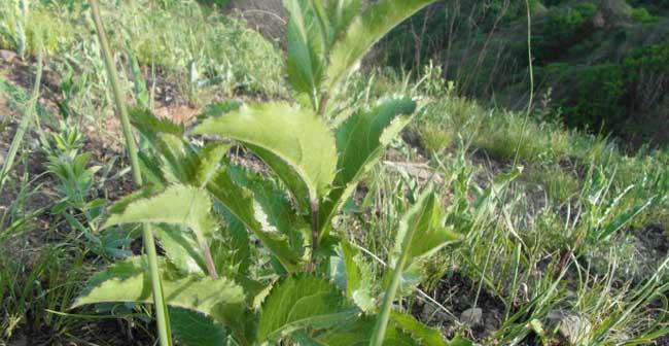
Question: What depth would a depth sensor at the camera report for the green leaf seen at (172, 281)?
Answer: 57.4 centimeters

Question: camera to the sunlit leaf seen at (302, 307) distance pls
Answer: 57.7 centimeters

